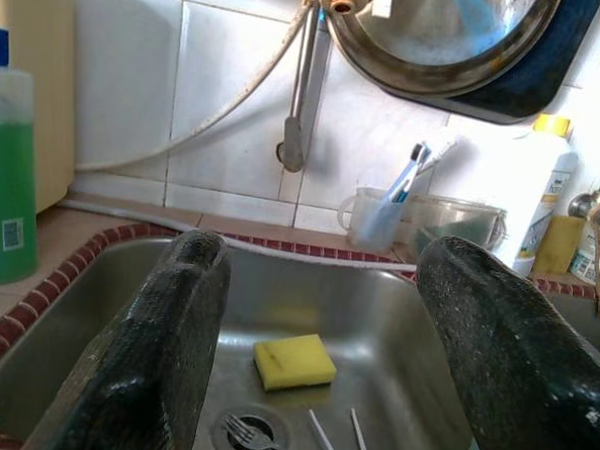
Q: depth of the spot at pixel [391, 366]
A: 539 millimetres.
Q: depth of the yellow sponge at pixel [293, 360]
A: 526 millimetres.
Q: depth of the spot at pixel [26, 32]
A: 368 millimetres.
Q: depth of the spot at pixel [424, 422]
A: 454 millimetres.
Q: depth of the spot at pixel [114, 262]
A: 465 millimetres.
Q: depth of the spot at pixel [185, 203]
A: 588 millimetres.
